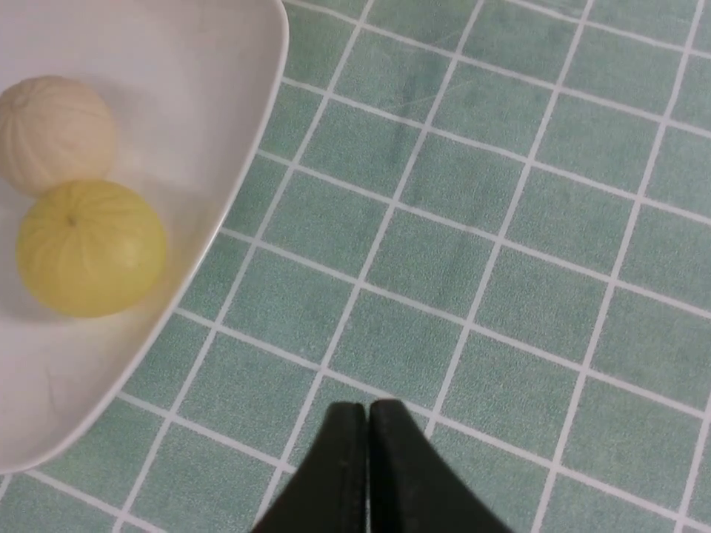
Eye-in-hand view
[request] what is distance of point (655, 325) to the camera
[reply] about 0.280 m
[request] How far apart are point (386, 160) and point (495, 109) in real space, point to point?
[reply] about 0.057 m
[request] Please verify whether the lens is less than 0.2 m from point (243, 224). Write 1 for yes and 0 for no.
[reply] 0
[request] Guess how far point (290, 285) is from the lens.
[reply] about 0.291 m
